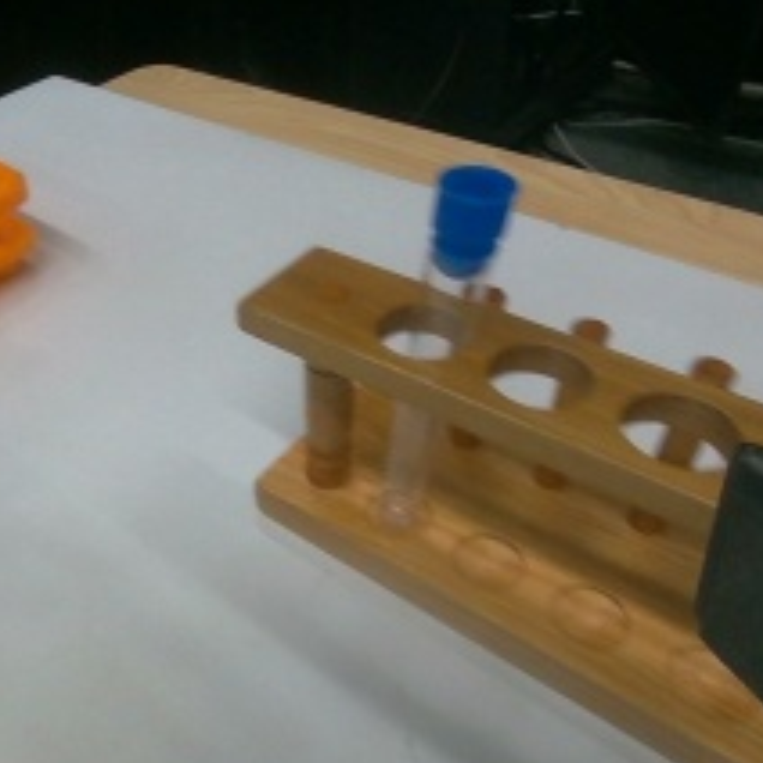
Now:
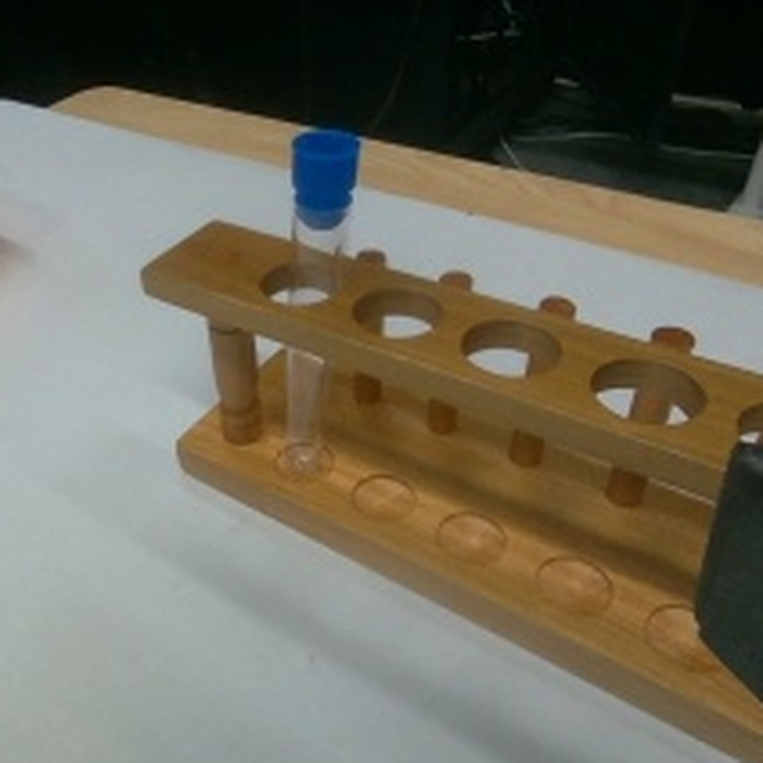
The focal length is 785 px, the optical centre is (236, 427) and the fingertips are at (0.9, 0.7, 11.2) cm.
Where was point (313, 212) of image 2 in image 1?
[452, 259]
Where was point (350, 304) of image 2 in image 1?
[484, 361]
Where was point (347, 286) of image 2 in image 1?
[478, 338]
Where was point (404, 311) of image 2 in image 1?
[538, 369]
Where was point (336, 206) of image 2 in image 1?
[479, 256]
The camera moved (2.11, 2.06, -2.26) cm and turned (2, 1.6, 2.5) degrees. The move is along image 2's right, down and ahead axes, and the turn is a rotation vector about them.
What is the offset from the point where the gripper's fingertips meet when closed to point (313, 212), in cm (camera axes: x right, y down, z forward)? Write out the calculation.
Same point in image 1: (452, 259)
Lens distortion: small
Corrected for the turn = (452, 259) rotated by (-2, -1.6, -2.5) degrees = (420, 280)
Parallax in x = 420 − 313 = 107 px
Pixels from centre = 420 − 236 = 184 px
Depth = (focal length × move right − pixels from centre × move ahead) / parallax = (785 × 2.11 − 184 × (-2.26)) / 107 = (1656.35 − (-415.84)) / 107 = 2072.19 / 107 = 19.4 cm
Right of the camera = (x − centre x) × depth / focal length = (313 − 236) × 19.4 / 785 = 1.9 cm
Down from the camera = (y − centre y) × depth / focal length = (212 − 427) × 19.4 / 785 = -5.3 cm
From the fingertips = (right, down, depth) − fingertips = (1.9, -5.3, 19.4) − (0.9, 0.7, 11.2) = (1.0, -6.0, 8.2) cm
Between the fingers? no
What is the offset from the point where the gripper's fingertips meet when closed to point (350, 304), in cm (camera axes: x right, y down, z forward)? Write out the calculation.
Same point in image 1: (484, 361)
Lens distortion: small
Corrected for the turn = (484, 361) rotated by (-2, -1.6, -2.5) degrees = (457, 379)
Parallax in x = 457 − 350 = 107 px
Pixels from centre = 457 − 236 = 221 px
Depth = (focal length × move right − pixels from centre × move ahead) / parallax = (785 × 2.11 − 221 × (-2.26)) / 107 = (1656.35 − (-499.46)) / 107 = 2155.81 / 107 = 20.1 cm
Right of the camera = (x − centre x) × depth / focal length = (350 − 236) × 20.1 / 785 = 2.9 cm
Down from the camera = (y − centre y) × depth / focal length = (304 − 427) × 20.1 / 785 = -3.1 cm
From the fingertips = (right, down, depth) − fingertips = (2.9, -3.1, 20.1) − (0.9, 0.7, 11.2) = (2.0, -3.8, 8.9) cm
Between the fingers? no
